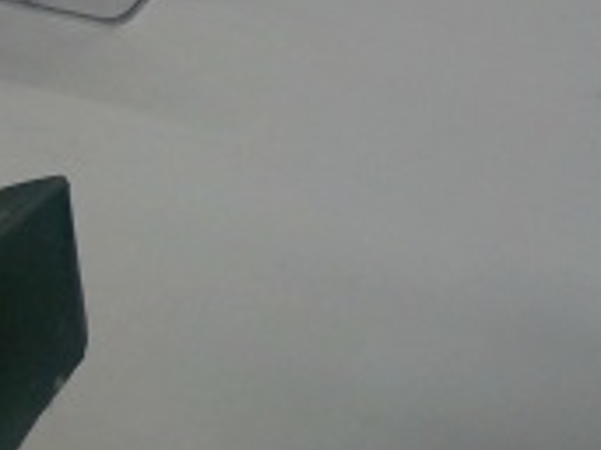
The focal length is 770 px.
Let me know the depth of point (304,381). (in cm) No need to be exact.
roughly 19 centimeters
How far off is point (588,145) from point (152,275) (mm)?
roughly 128 millimeters
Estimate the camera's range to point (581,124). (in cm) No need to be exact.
roughly 22 centimeters
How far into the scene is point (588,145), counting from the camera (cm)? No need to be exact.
roughly 21 centimeters
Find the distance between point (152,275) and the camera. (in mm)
roughly 213 millimeters
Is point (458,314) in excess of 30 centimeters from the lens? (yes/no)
no
